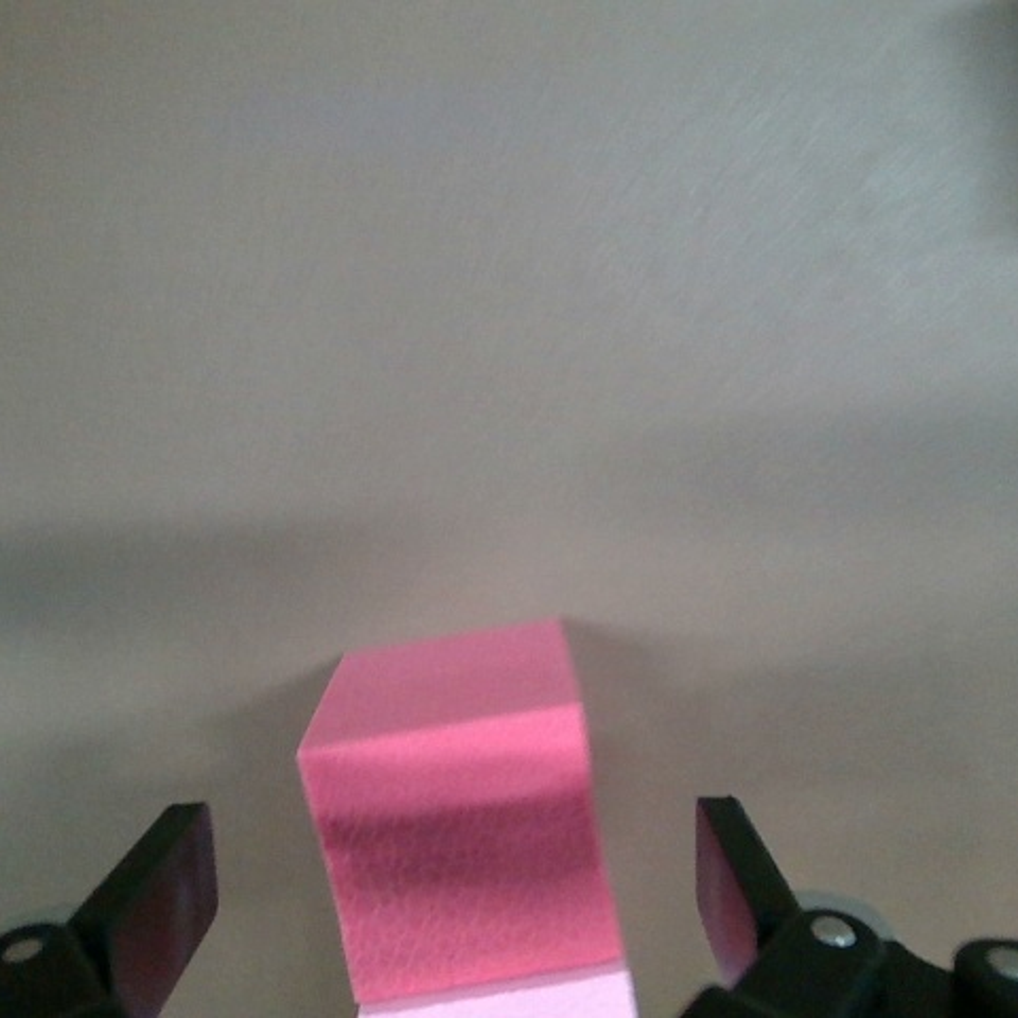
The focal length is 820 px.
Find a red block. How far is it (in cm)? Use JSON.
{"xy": [454, 836], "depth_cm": 15.7}
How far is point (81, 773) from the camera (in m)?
0.23
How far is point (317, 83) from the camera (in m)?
0.20
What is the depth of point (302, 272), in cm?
20.6
